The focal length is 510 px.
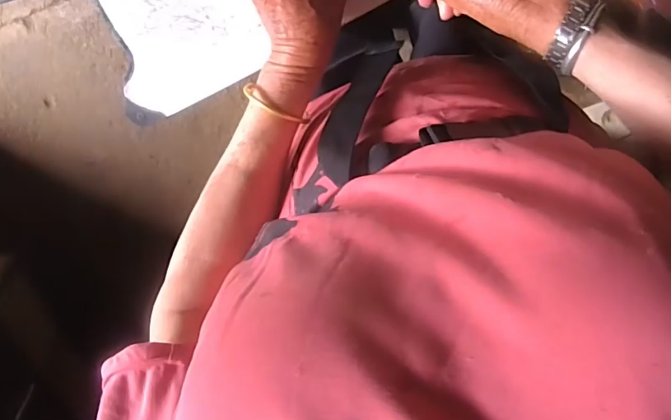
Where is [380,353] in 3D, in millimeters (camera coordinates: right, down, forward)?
(16, 50, 172)

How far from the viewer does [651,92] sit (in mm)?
254

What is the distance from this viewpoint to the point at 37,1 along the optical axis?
44.39 inches

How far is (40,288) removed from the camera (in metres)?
1.489

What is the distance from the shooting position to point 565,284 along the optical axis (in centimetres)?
15.9

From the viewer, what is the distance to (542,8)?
0.927 feet

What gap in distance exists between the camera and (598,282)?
152 millimetres

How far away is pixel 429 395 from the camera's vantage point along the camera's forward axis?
0.157 meters

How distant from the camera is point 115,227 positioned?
1474 mm

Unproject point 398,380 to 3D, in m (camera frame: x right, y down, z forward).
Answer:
(0.021, 0.058, 0.163)

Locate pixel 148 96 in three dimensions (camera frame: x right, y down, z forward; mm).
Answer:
(-188, -109, 472)

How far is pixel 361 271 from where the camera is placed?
0.205 meters
